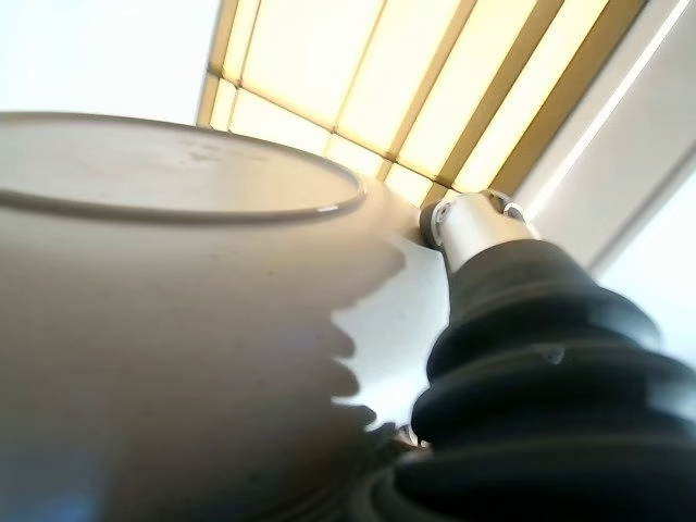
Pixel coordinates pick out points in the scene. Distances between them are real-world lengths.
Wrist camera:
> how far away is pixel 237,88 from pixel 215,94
About 4.3 cm
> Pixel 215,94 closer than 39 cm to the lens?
No
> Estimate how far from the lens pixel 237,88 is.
About 65.6 cm
